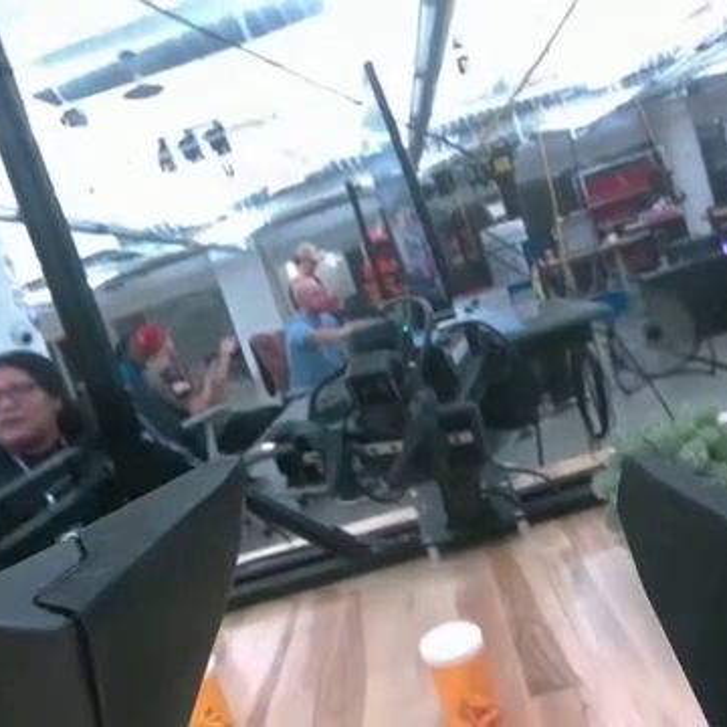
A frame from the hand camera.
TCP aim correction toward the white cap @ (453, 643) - 4.6cm right, then 29.0cm down.
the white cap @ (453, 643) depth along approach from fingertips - 27.0cm.
